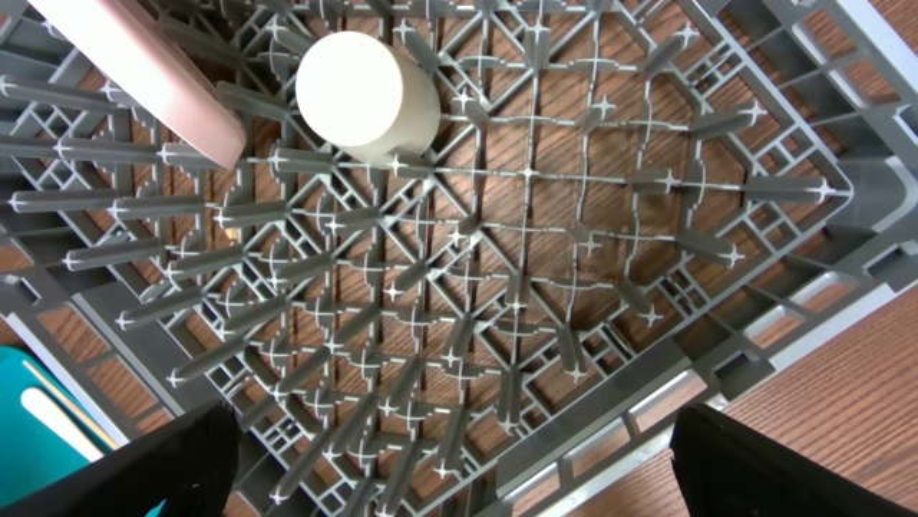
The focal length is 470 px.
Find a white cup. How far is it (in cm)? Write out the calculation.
Position in the image: (367, 101)
Opposite edges: (338, 147), (396, 51)
Apparent size = √((396 − 338)² + (147 − 51)²) = 112 px
Real size ≈ 5.7 cm
Distance from the camera = focal length × real size ÷ apparent size = 470 × 5.7 ÷ 112 = 23.9 cm
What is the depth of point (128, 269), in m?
0.397
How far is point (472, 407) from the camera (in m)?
0.369
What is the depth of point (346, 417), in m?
0.387
